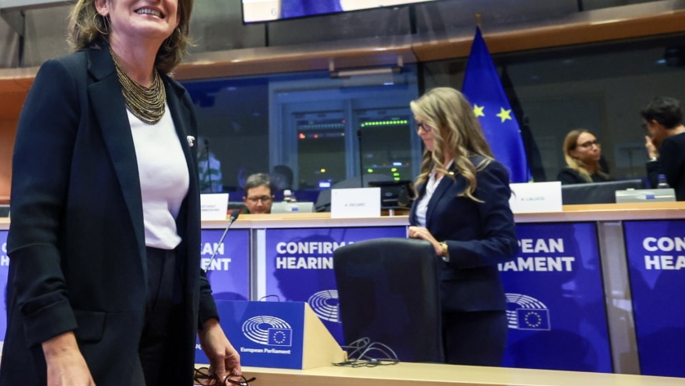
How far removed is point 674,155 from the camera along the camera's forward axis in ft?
10.0

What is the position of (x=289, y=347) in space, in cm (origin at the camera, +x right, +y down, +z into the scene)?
(-12, 34, 126)

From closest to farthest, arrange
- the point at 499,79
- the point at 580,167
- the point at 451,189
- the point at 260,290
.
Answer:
the point at 451,189 < the point at 260,290 < the point at 580,167 < the point at 499,79

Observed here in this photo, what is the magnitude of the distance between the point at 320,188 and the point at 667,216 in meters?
3.73

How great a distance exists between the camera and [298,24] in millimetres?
5490

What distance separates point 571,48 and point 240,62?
9.86ft

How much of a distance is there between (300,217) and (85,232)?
2.03 m

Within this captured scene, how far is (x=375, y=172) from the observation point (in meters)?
5.55

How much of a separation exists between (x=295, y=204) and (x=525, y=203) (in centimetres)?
124

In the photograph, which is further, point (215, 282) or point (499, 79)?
point (499, 79)

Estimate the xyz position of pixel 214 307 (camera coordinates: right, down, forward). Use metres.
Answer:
(-0.25, 0.23, 1.12)

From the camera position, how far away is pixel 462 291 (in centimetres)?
189

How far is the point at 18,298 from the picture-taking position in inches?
31.7

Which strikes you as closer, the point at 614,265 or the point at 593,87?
the point at 614,265

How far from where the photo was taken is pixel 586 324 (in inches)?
91.0

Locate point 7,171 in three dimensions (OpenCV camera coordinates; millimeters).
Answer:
(-4163, -269, 7106)

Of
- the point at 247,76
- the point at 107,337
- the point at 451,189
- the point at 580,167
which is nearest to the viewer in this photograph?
the point at 107,337

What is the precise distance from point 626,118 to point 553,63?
0.79 meters

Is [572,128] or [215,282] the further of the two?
[572,128]

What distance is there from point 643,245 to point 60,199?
219 centimetres

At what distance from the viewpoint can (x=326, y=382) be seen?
1090 mm

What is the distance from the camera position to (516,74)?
202 inches

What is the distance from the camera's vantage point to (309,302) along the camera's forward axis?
2.82m
